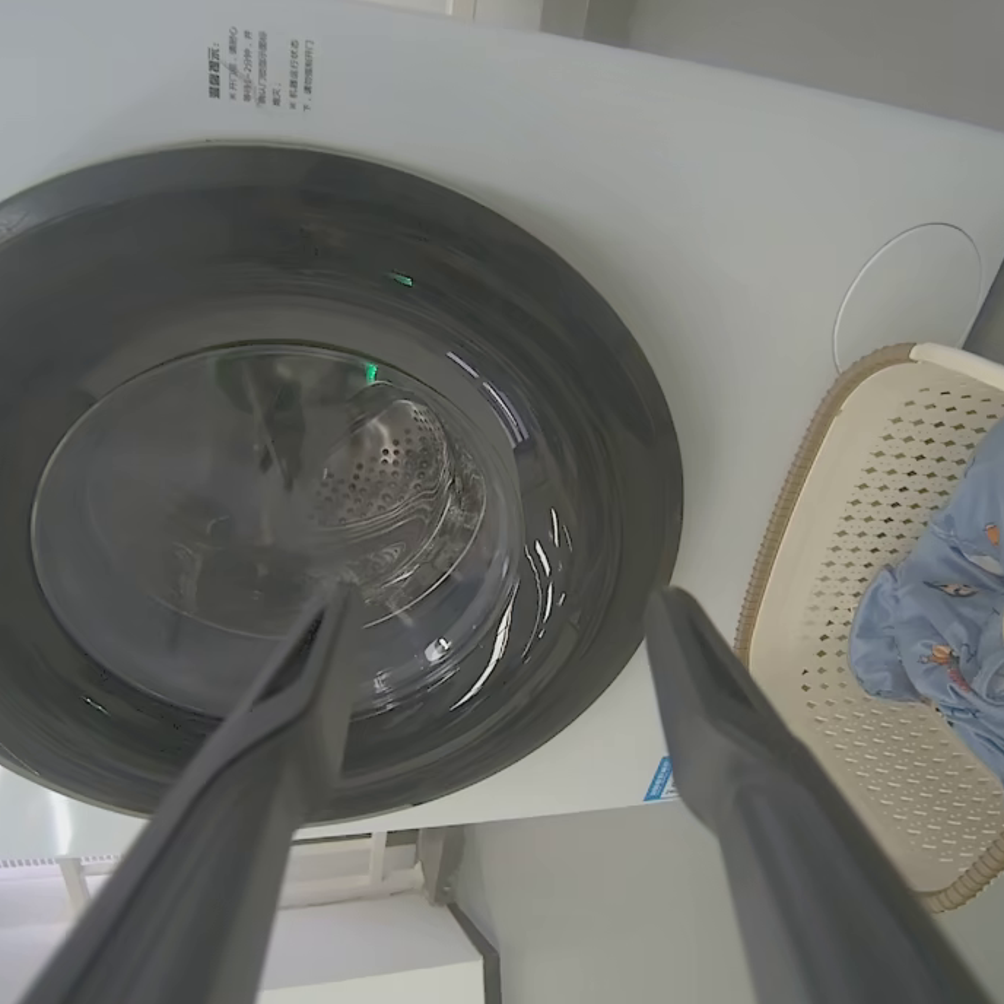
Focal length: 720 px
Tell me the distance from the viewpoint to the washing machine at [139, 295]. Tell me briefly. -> About 32.9 centimetres.
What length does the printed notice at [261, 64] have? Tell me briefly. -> around 4.7 centimetres
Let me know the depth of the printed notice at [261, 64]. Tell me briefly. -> 31.7 centimetres.
